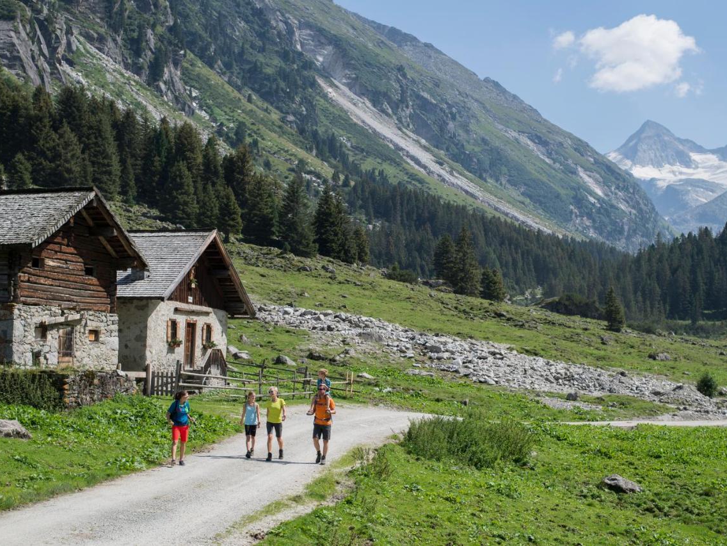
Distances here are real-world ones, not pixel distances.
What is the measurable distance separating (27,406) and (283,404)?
25.4ft

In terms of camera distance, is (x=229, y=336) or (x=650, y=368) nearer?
(x=229, y=336)

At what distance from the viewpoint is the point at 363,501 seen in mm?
16516

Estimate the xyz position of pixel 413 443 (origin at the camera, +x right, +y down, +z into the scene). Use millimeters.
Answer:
(1752, 6009, 25473)

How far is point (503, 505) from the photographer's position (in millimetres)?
19776

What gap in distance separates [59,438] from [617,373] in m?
53.7

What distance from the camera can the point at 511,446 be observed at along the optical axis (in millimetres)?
26982

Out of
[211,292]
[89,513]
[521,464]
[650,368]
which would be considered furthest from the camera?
[650,368]

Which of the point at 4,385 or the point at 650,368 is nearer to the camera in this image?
the point at 4,385

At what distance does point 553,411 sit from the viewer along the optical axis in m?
42.9

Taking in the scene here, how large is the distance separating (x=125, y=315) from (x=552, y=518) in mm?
22320

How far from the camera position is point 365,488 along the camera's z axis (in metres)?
18.2

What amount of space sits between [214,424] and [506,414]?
1836cm

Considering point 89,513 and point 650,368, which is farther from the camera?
point 650,368

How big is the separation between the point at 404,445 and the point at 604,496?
264 inches

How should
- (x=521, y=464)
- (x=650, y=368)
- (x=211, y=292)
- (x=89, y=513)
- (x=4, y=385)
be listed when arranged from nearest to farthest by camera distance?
(x=89, y=513) < (x=4, y=385) < (x=521, y=464) < (x=211, y=292) < (x=650, y=368)

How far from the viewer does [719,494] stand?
76.9 ft

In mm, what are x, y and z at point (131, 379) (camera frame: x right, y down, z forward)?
(-8448, 3860, 26129)

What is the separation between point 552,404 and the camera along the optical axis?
46632 millimetres

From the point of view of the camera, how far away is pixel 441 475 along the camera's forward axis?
2212 centimetres

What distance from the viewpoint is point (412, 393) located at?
140ft

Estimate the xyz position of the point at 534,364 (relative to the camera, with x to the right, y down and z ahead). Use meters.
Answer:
(14.58, 7.80, 61.72)

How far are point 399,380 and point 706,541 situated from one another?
28.5 metres
